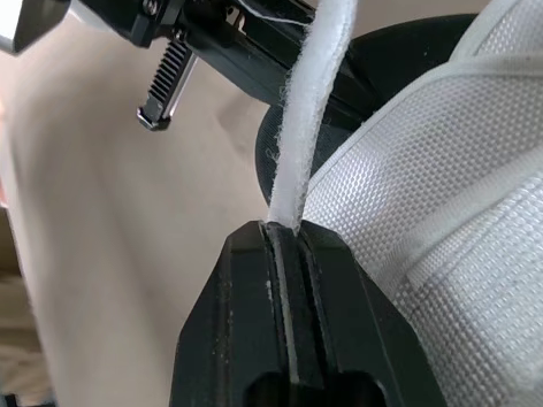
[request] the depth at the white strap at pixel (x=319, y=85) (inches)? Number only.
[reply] 3.5
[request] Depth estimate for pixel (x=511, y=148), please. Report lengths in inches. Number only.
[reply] 3.9
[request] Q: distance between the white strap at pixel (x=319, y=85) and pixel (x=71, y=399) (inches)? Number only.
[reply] 9.1
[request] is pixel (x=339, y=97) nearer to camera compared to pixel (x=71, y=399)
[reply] Yes.
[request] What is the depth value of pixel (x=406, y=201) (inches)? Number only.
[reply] 4.0
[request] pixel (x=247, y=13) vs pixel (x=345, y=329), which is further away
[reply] pixel (x=247, y=13)
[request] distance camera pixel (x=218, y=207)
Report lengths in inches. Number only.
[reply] 8.3
